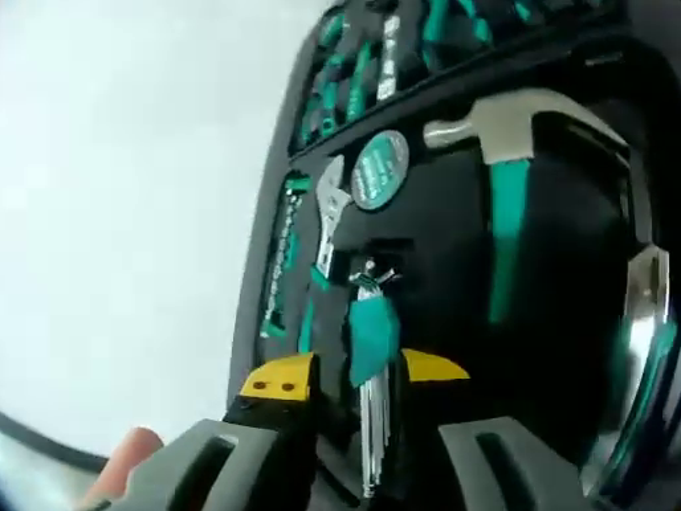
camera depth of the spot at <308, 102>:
34 cm.
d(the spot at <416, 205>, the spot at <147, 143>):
56 cm.
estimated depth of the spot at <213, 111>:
50 cm.
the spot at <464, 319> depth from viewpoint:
11 cm.
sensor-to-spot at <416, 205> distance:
14 cm.
